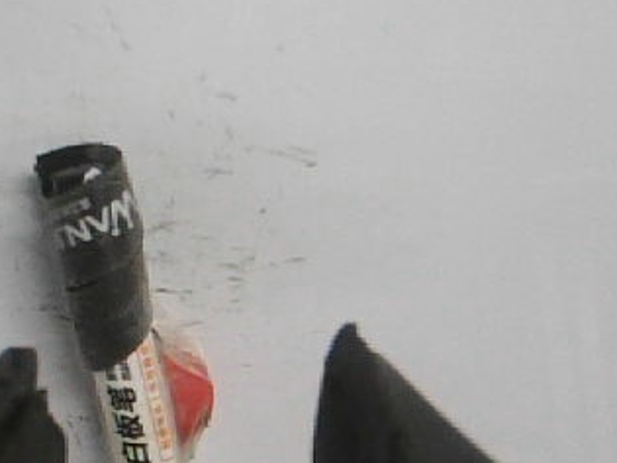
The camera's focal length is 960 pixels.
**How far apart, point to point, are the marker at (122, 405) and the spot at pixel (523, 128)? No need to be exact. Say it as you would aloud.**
One hundred fifteen millimetres

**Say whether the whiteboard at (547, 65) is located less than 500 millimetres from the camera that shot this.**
Yes

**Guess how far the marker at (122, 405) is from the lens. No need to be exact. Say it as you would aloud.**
Two hundred nineteen millimetres

